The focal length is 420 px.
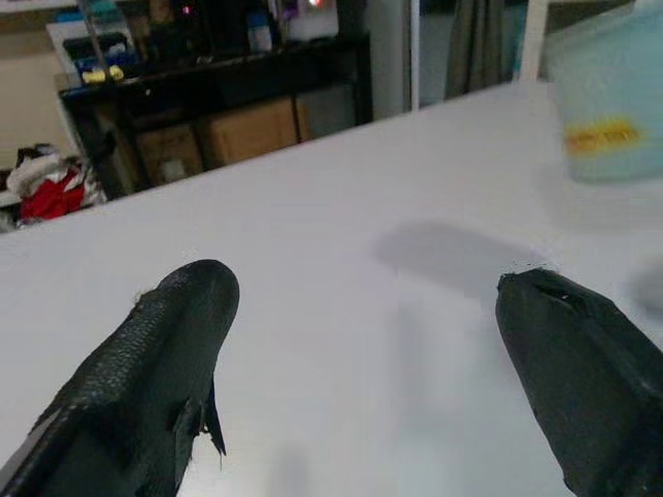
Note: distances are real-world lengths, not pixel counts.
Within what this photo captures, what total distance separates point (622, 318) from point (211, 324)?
7.7 cm

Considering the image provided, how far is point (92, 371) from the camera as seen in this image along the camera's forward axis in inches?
2.41

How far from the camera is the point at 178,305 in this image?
0.247ft

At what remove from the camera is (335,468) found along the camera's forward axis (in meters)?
0.211

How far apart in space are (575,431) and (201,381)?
0.220 ft

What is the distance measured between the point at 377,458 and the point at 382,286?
140 millimetres

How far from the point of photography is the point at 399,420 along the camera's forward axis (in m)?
0.229

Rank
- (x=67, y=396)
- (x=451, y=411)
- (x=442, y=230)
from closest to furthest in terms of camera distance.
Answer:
(x=67, y=396)
(x=451, y=411)
(x=442, y=230)

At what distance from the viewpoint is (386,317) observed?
29.8 centimetres

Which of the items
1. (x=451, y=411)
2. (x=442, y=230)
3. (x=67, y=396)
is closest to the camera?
(x=67, y=396)

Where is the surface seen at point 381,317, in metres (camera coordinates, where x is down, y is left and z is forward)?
(0.048, -0.033, 0.298)

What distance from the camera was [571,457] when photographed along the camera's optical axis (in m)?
0.074

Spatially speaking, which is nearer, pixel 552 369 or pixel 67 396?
pixel 67 396

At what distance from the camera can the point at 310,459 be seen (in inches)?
8.55

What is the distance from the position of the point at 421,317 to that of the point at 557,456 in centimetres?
21.5

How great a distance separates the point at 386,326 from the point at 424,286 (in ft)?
0.171

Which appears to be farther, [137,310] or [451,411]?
[451,411]

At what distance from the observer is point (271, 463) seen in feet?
0.713

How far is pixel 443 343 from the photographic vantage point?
0.889 feet

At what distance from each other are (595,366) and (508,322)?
0.102ft

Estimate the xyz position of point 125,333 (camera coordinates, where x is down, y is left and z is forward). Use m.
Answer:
(0.013, 0.033, 0.068)

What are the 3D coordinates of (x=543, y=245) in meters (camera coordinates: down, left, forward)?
(-0.003, -0.174, 0.353)

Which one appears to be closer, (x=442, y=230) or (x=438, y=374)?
(x=438, y=374)
